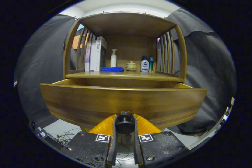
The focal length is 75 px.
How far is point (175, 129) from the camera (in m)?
0.638
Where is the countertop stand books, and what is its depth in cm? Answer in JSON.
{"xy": [96, 56], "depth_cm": 40.4}
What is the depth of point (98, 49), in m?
0.391
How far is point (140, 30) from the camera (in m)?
0.402
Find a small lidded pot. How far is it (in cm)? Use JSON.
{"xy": [131, 66], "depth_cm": 51.4}
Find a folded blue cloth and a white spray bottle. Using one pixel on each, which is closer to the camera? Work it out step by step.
Folded blue cloth: pixel (112, 69), depth ≈ 44.9 cm
White spray bottle: pixel (113, 58), depth ≈ 52.4 cm
Comparison: 44.9 < 52.4
Answer: folded blue cloth
